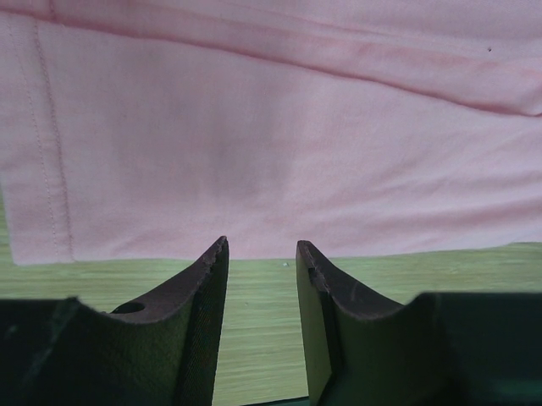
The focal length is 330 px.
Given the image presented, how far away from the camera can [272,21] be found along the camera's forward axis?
133mm

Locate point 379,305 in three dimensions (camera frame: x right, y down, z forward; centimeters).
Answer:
(2.4, 2.3, 7.4)

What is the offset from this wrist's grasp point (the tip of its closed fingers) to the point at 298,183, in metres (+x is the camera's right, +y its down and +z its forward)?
(0.018, -0.030, 0.034)

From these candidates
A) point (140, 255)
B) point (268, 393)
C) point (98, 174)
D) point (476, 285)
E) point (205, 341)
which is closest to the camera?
point (205, 341)

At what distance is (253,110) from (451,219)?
0.16 meters

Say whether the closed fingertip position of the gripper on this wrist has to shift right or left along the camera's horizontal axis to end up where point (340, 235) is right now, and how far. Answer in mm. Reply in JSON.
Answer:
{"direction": "right", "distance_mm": 47}

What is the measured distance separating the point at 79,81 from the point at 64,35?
17 mm

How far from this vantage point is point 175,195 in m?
0.17

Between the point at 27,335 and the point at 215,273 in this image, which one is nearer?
the point at 27,335

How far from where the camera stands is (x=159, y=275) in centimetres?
19.8

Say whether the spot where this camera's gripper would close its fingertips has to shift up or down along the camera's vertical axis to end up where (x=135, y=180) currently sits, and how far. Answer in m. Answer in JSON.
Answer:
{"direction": "up", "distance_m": 0.030}

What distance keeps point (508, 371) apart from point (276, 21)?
0.14m

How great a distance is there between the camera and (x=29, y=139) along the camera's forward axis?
13.7 centimetres

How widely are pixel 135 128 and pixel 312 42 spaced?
3.34 inches

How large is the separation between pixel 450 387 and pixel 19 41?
0.16 meters

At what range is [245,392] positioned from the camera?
0.31 metres

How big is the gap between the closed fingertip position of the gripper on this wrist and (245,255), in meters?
0.06

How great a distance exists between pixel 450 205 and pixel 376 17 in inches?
5.30

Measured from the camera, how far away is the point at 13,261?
0.17 meters

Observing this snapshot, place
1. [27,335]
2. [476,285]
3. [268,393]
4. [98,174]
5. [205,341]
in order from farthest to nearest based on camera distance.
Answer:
[268,393]
[476,285]
[98,174]
[205,341]
[27,335]

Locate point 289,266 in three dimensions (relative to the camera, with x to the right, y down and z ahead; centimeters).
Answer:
(1.2, 4.1, 22.2)

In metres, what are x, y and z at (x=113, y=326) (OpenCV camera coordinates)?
(-0.020, 0.016, 0.042)

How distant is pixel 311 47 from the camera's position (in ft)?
0.47

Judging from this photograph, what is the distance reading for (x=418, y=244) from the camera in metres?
0.24

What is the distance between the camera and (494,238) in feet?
0.84

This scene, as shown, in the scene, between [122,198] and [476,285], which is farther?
[476,285]

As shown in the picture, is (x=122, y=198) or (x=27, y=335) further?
(x=122, y=198)
